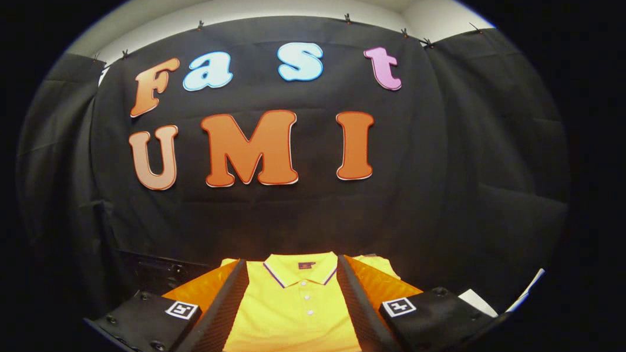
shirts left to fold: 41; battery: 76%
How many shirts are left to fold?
There are 41 shirts left to fold.
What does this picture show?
A fisheye view from a gripper shows a yellow polo shirt in front of a black curtain with the words "Fast UMI" on it.
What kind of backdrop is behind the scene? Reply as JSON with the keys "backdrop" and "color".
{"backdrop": "hanging cloth", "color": "black"}
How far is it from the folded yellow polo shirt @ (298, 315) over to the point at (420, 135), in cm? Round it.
around 95 centimetres
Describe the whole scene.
A yellow polo shirt with a striped collar lies between the two orange and black jaws of a gripper. Behind it hangs a black cloth with large colorful letters spelling "Fast UMI". The view is a round fisheye image with dark corners.
